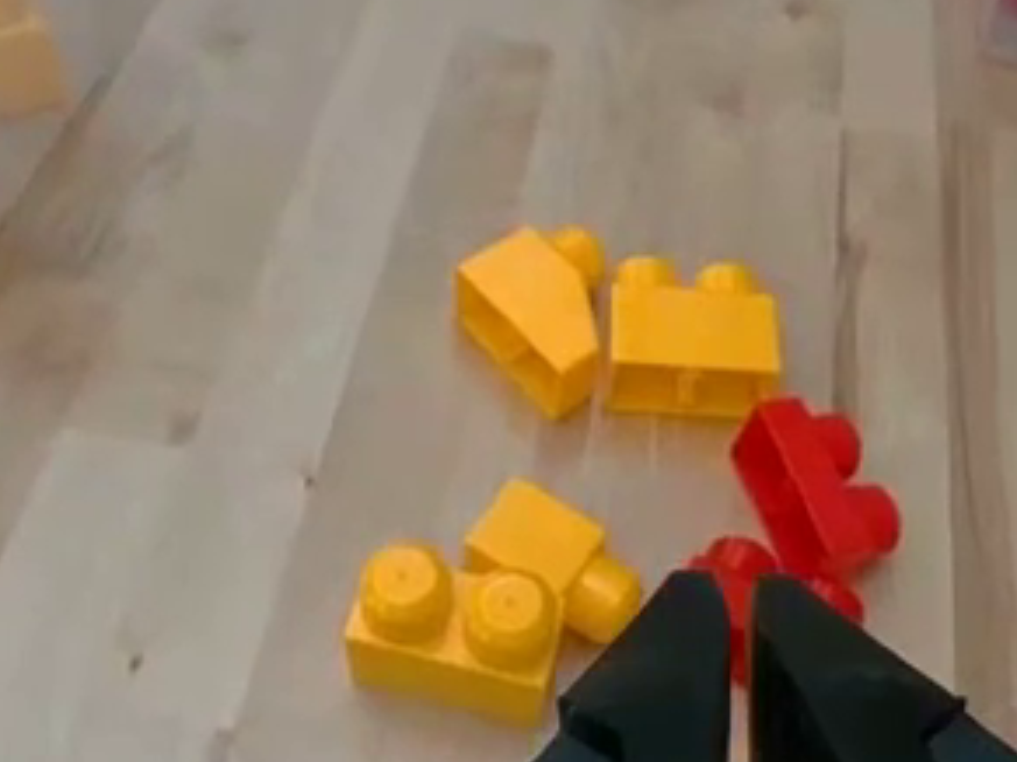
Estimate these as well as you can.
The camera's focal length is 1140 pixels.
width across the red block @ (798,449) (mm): 42
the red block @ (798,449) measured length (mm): 68
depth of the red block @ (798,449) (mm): 403
